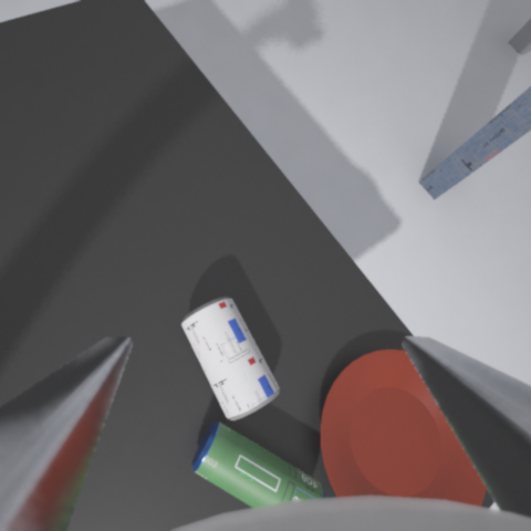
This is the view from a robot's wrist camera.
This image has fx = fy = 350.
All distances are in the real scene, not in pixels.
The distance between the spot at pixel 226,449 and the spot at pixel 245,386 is 0.06 metres.
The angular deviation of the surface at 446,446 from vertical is 71°.
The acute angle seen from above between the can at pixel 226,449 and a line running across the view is 27°.
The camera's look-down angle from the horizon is 65°.
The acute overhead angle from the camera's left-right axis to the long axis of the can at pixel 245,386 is 60°.
